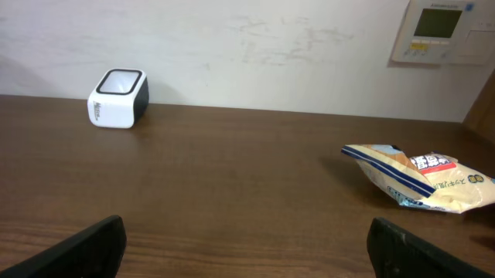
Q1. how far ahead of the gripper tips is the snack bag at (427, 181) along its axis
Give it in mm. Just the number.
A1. 174

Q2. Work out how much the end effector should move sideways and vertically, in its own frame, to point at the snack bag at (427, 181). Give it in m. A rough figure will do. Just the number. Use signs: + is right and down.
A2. [+0.21, +0.10]

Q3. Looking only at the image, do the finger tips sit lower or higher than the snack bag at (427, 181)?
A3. lower

